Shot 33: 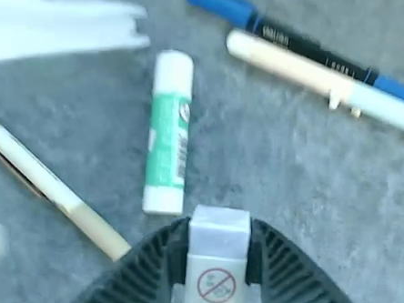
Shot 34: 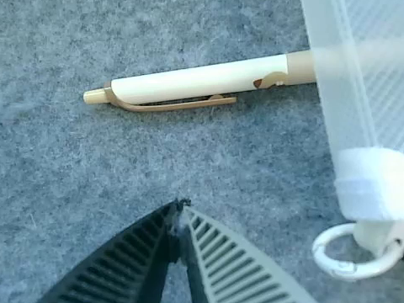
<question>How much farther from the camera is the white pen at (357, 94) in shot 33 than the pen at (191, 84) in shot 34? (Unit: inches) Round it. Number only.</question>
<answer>3</answer>
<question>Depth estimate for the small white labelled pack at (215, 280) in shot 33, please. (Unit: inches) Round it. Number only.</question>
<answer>5</answer>
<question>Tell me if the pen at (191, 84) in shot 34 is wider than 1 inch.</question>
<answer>nope</answer>
